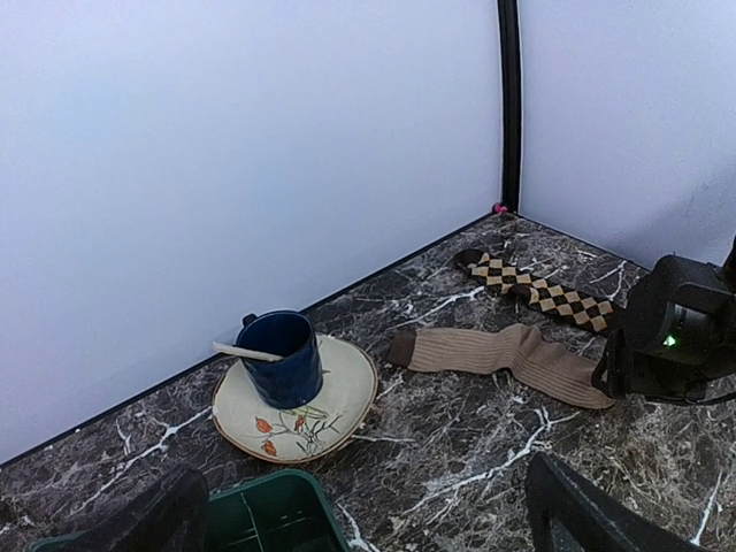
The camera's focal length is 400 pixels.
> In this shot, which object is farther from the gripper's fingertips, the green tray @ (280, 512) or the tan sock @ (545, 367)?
the tan sock
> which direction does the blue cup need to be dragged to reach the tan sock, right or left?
right
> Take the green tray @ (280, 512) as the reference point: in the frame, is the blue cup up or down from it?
up
